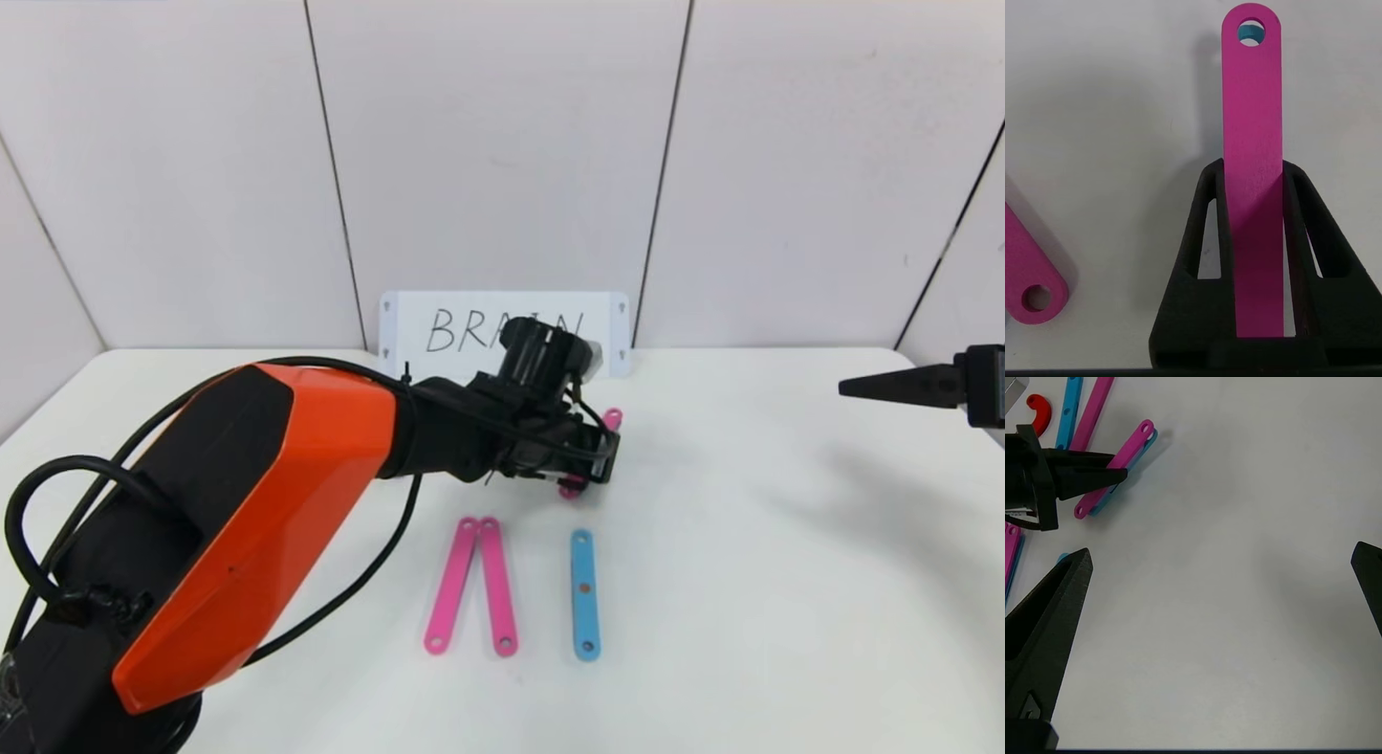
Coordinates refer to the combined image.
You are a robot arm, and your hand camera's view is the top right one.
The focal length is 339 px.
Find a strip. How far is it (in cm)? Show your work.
Position in the image: (1252, 105)
Edge pixels: (1223, 170), (1282, 169)
Size in pixels = sqrt((1282 - 1223)^2 + (170 - 169)^2) = 59 px
Real size: about 1.9 cm
Depth = focal length * real size / size in pixels = 339 * 1.9 / 59 = 10.9 cm
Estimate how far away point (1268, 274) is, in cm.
11.7
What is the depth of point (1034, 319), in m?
0.111
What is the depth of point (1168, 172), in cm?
13.5
